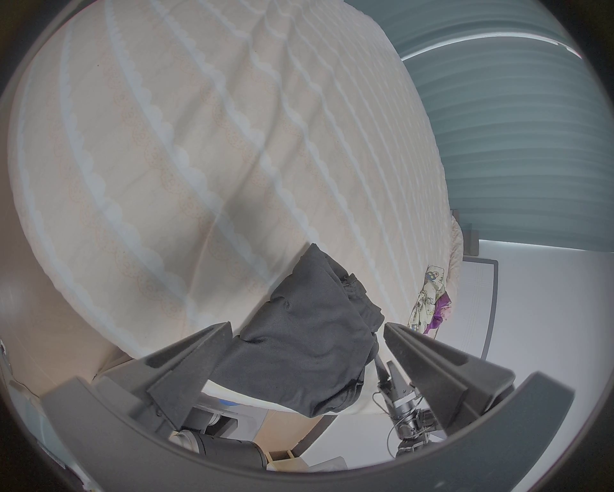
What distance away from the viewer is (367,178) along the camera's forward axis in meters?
0.28

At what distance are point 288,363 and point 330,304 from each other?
3.59 inches

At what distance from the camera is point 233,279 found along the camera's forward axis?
150mm

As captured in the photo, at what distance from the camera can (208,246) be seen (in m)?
0.13

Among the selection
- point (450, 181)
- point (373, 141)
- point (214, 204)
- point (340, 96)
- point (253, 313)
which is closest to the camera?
point (214, 204)

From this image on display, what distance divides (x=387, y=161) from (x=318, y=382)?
45.2 cm

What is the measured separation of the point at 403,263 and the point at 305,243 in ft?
1.11

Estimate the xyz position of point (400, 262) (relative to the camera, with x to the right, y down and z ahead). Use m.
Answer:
(0.242, 0.043, 0.394)

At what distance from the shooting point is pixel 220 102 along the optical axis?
121 mm

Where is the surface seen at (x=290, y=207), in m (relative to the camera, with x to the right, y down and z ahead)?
(-0.018, -0.044, 0.184)

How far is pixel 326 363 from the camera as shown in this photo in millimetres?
216

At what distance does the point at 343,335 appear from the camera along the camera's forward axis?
8.88 inches

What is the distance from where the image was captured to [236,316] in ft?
0.50

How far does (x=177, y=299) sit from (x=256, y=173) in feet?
0.46

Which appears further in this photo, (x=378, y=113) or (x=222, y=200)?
(x=378, y=113)

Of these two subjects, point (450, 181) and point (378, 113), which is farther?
point (450, 181)

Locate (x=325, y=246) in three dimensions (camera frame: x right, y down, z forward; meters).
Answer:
(0.025, 0.000, 0.222)

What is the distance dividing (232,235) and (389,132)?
437 mm

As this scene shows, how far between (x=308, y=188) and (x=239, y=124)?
0.11m

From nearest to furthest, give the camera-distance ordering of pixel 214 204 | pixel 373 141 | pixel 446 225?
pixel 214 204 < pixel 373 141 < pixel 446 225

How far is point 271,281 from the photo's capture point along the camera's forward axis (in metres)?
0.18

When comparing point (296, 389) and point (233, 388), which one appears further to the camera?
point (296, 389)

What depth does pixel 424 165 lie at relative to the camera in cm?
54.6
